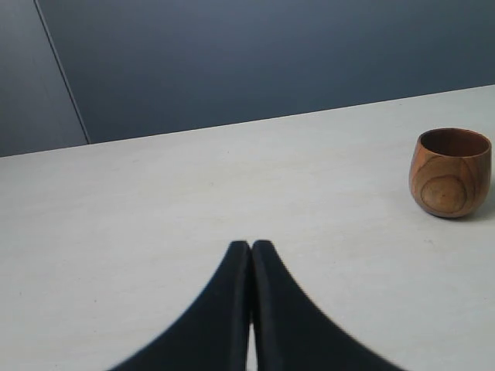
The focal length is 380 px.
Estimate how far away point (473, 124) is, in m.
0.58
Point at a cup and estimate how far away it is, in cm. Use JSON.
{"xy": [451, 164], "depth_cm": 36.1}
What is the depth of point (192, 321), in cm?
7.3
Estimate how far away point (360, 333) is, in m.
0.30
